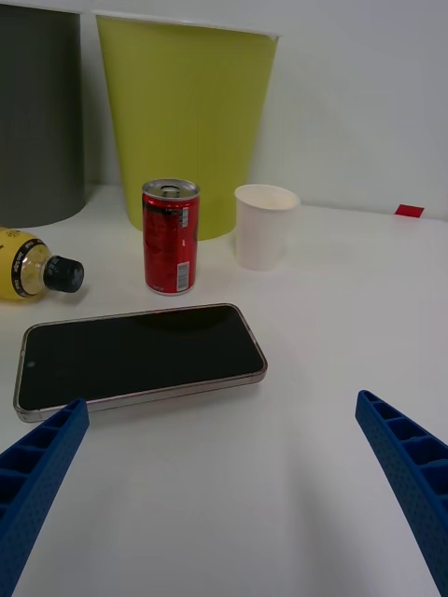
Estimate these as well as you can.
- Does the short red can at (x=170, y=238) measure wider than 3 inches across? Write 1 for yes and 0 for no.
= 0
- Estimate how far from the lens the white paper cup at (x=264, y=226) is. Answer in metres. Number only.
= 0.387
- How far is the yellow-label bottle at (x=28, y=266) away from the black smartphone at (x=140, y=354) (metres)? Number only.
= 0.145
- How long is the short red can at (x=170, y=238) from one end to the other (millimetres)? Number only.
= 111
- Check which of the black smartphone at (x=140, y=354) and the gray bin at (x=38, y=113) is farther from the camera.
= gray bin
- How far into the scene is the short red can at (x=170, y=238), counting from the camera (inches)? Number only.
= 13.1
